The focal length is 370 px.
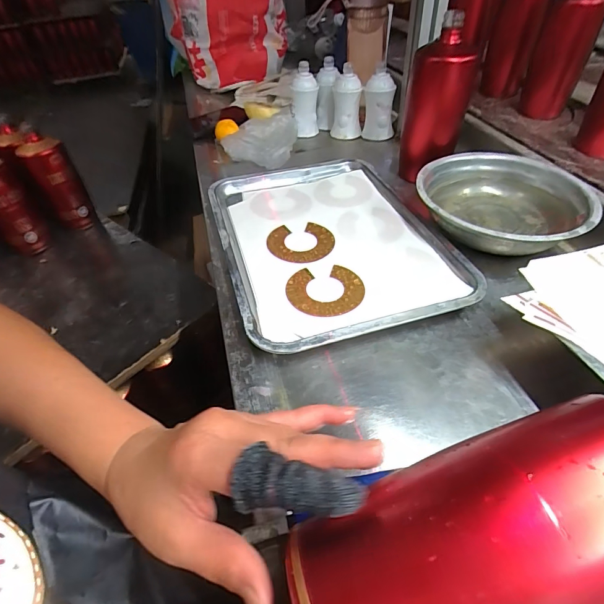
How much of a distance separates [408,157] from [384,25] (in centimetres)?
31.1

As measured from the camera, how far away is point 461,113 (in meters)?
0.552

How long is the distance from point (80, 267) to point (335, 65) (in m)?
0.638

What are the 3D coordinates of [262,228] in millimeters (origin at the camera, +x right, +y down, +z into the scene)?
(-53, -100, 506)

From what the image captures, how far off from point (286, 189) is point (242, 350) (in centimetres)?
31.0

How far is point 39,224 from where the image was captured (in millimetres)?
777

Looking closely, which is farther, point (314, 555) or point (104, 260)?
point (104, 260)

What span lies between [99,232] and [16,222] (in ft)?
0.465

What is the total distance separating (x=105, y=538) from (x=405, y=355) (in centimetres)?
27.2

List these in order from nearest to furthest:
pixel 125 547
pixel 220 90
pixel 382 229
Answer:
pixel 125 547 < pixel 382 229 < pixel 220 90

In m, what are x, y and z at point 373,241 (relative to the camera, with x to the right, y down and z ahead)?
(0.090, -0.076, 0.470)

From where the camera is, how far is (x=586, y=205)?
447 mm

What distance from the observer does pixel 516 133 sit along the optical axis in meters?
0.630

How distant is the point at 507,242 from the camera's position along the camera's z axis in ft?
1.351

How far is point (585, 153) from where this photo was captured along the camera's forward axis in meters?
0.580

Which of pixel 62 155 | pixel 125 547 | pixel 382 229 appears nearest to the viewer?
pixel 125 547

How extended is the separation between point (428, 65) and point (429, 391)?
1.423ft

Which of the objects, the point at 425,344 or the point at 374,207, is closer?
the point at 425,344

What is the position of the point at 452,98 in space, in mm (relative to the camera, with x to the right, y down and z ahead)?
(210, -284, 522)

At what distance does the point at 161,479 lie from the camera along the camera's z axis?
0.189 m

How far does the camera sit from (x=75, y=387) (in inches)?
10.21

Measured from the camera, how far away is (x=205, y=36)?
877 millimetres

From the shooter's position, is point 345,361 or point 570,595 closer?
point 570,595
